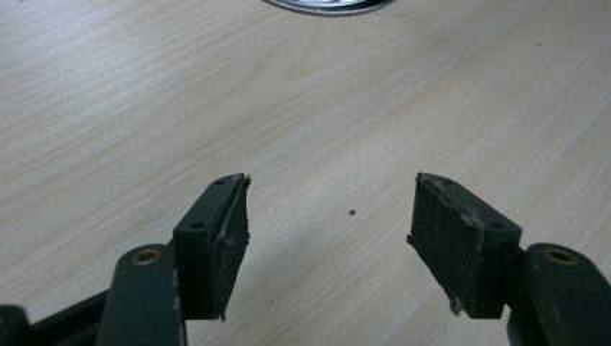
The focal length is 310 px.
(1) Which of the two, the surface at 91,78 or the surface at 487,244, is further from the camera?
Solution: The surface at 91,78 is further.
(2) distance from camera to the surface at 275,152 (cm)?
Solution: Close to 16.4 cm.
(3) What's the distance from my viewpoint to the surface at 525,172 (cm)?
Solution: Roughly 17.3 cm.
(4) In terms of distance to the camera, which is greater: the surface at 567,198 or the surface at 499,322?
Solution: The more distant is the surface at 567,198.
(5) Let me check the distance from the surface at 487,244 to the surface at 91,78. Measure in cm.
Solution: About 20.4 cm.
(6) depth from camera for the surface at 296,120
Measure in cm.
Solution: About 17.4 cm from the camera.
(7) What's the 3D distance the surface at 296,120 to the surface at 499,322 (cm)?
Solution: It comes to 13.4 cm.
